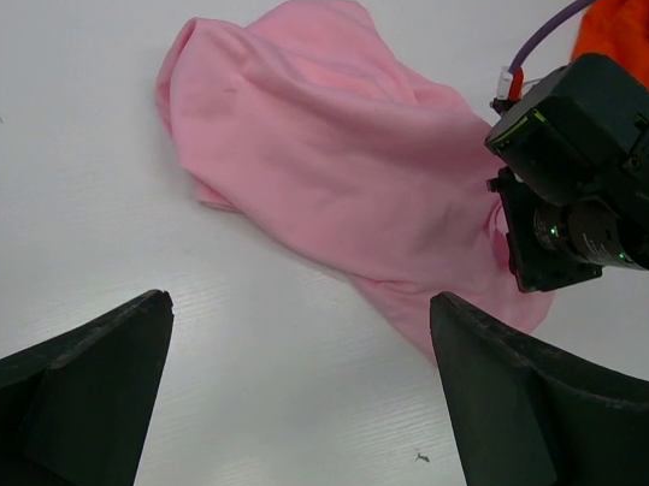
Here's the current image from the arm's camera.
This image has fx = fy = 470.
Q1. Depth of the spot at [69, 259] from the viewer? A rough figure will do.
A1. approx. 393 mm

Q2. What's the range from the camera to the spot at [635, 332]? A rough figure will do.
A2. approx. 478 mm

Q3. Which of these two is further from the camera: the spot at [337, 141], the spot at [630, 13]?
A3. the spot at [630, 13]

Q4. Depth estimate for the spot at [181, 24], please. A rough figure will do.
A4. approx. 459 mm

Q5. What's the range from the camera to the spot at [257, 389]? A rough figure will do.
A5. approx. 398 mm

